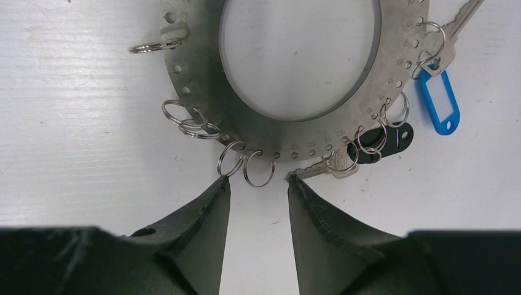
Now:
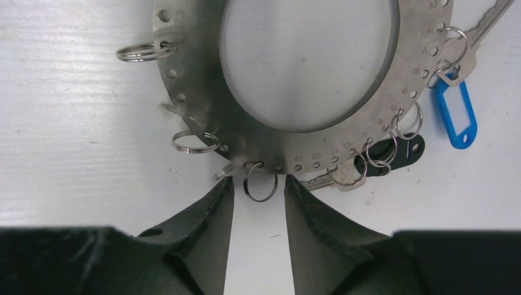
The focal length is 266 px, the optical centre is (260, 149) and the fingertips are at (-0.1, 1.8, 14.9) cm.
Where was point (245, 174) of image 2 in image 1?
[245, 161]
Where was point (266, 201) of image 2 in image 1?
[265, 185]
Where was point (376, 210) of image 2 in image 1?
[371, 197]
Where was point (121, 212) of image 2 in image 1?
[130, 199]
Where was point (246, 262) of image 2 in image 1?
[247, 248]
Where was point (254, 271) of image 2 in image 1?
[255, 258]
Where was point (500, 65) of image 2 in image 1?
[478, 56]
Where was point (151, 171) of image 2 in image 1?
[158, 159]
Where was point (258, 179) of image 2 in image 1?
[257, 164]
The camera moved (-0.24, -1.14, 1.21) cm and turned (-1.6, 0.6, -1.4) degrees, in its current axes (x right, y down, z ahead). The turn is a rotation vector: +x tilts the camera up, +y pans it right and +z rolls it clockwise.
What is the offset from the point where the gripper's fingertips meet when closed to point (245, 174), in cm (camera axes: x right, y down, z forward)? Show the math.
Match in image 1: (245, 161)
Lens distortion: small
With the camera's turn undone = (245, 161) rotated by (1.6, -0.6, 1.4) degrees = (242, 153)
Disparity in y = 153 - 174 = -21 px
Pixels from centre = 153 - 149 = 4 px
Depth = (focal length * move down - pixels from centre * move ahead) / disparity = (266 * (-1.14) - 4 * 1.21) / (-21) = (-303.24 - 4.84) / (-21) = -308.08 / (-21) = 14.7 cm
Right of the camera = (x - centre x) * depth / focal length = (245 - 260) * 14.7 / 266 = -0.8 cm
Down from the camera = (y - centre y) * depth / focal length = (174 - 149) * 14.7 / 266 = 1.4 cm
From the fingertips = (right, down, depth) - fingertips = (-0.8, 1.4, 14.7) - (-0.1, 1.8, 14.9) = (-0.7, -0.4, -0.2) cm
If I closed now, would that point be between the fingertips? yes
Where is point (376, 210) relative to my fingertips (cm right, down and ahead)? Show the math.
Match in image 1: (371, 197)
Lens distortion: small
With the camera's turn undone = (371, 197) rotated by (1.6, -0.6, 1.4) degrees = (366, 192)
Disparity in y = 192 - 210 = -18 px
Pixels from centre = 192 - 149 = 43 px
Depth = (focal length * move down - pixels from centre * move ahead) / disparity = (266 * (-1.14) - 43 * 1.21) / (-18) = (-303.24 - 52.03) / (-18) = -355.27 / (-18) = 19.7 cm
Right of the camera = (x - centre x) * depth / focal length = (376 - 260) * 19.7 / 266 = 8.6 cm
Down from the camera = (y - centre y) * depth / focal length = (210 - 149) * 19.7 / 266 = 4.5 cm
From the fingertips = (right, down, depth) - fingertips = (8.6, 4.5, 19.7) - (-0.1, 1.8, 14.9) = (8.7, 2.7, 4.8) cm
If I closed now, would that point be between the fingertips? no
